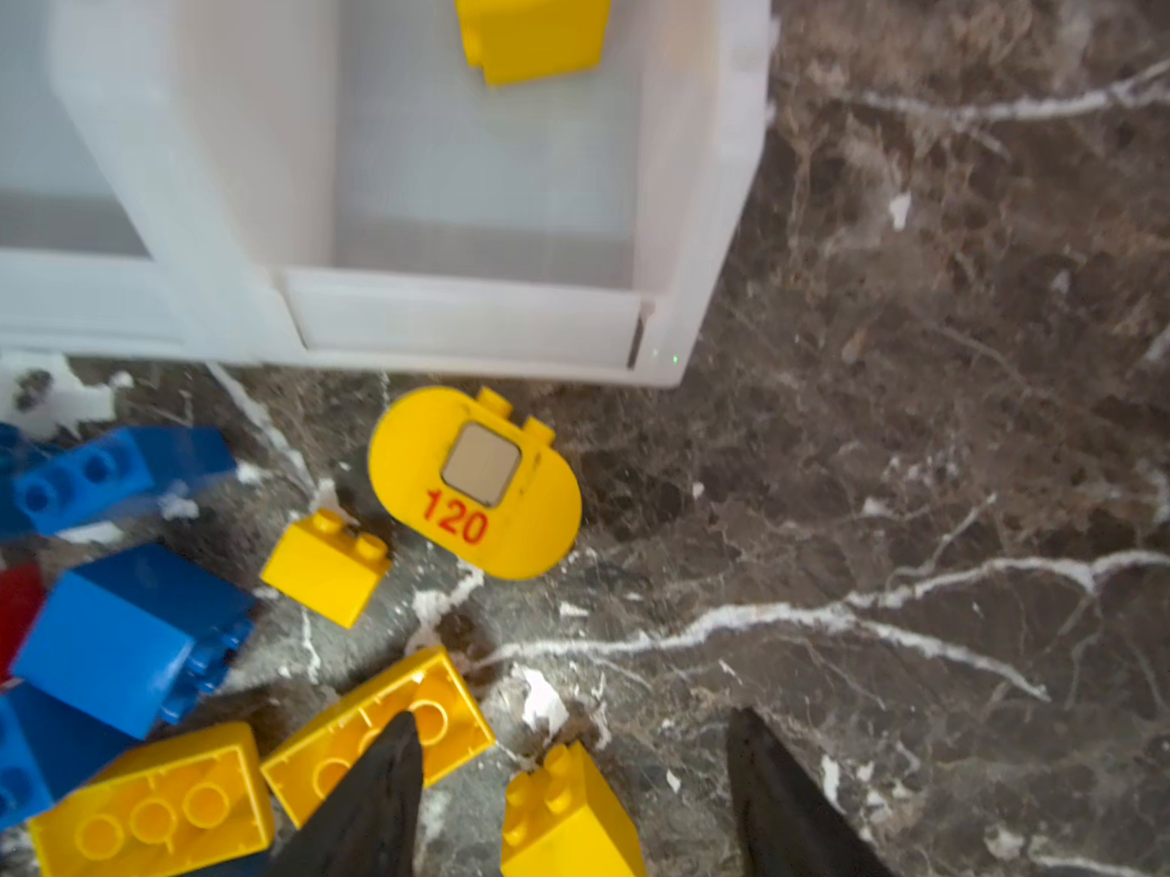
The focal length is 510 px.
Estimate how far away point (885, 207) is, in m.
0.183
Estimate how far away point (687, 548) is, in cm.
18.3
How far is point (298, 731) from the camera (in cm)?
16.2
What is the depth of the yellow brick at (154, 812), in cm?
14.5
